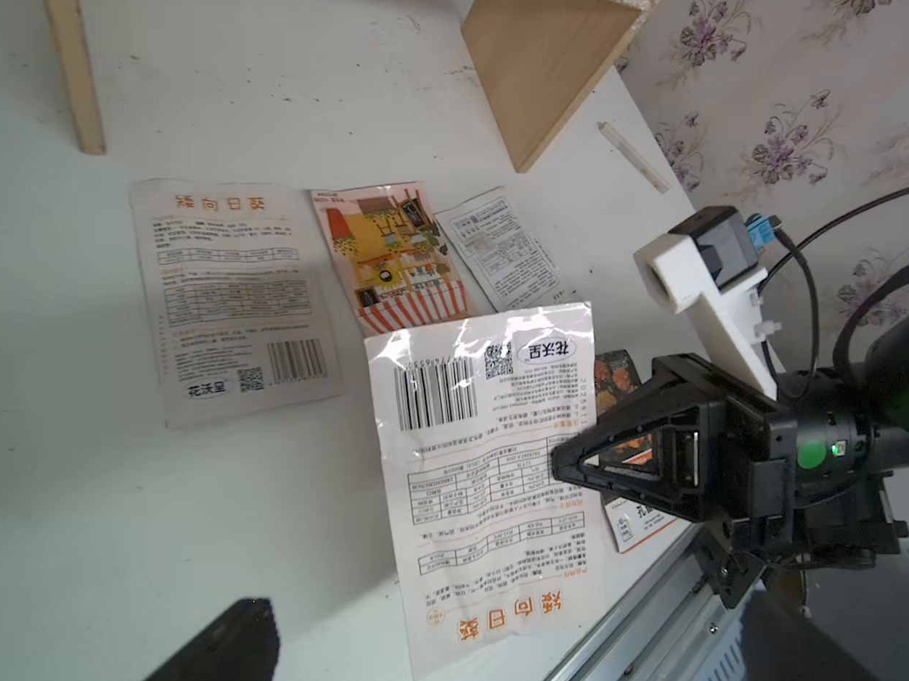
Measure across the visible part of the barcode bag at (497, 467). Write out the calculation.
True span ~ 15.4 cm
Edges: (476, 318), (520, 632)
Apparent span = sqrt((520 - 476)**2 + (632 - 318)**2) = 317 px
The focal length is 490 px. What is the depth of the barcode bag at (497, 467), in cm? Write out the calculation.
Distance = focal length * true span / apparent span = 490 * 15.4 / 317 = 23.8 cm
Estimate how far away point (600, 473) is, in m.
0.256
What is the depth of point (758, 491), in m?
0.224
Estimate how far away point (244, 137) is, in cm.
40.4
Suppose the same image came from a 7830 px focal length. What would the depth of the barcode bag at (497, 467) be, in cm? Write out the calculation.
Distance = focal length * true span / apparent span = 7830 * 15.4 / 317 = 380.4 cm
